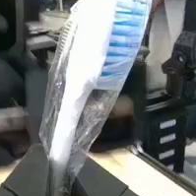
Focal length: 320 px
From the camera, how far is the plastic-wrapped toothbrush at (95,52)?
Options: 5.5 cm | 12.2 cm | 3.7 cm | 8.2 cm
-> 8.2 cm
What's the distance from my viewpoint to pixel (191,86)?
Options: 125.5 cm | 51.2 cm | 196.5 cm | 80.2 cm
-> 80.2 cm
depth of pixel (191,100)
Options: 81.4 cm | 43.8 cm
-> 81.4 cm
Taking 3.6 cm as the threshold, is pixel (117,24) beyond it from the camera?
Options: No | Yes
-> Yes
